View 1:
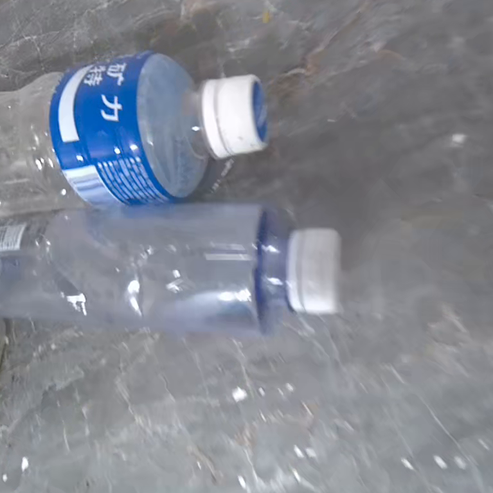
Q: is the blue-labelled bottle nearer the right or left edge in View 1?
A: left
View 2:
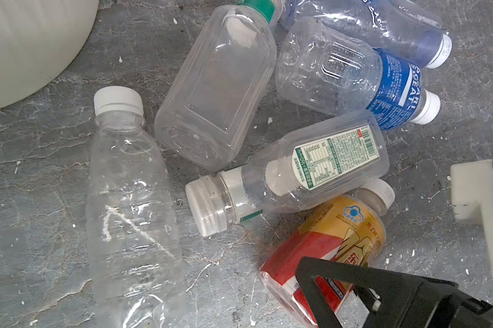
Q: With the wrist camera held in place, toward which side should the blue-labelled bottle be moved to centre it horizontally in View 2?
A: left
